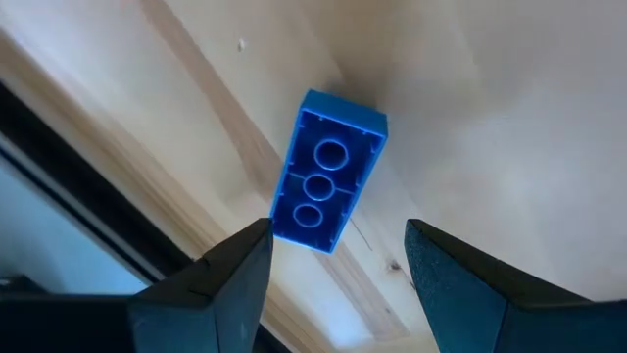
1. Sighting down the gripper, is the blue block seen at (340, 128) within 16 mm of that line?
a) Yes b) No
b
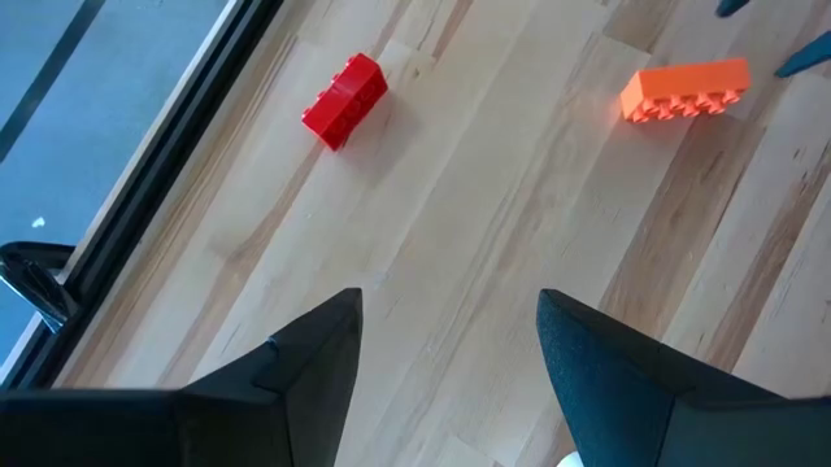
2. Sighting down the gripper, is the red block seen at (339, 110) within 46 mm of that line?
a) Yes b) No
b
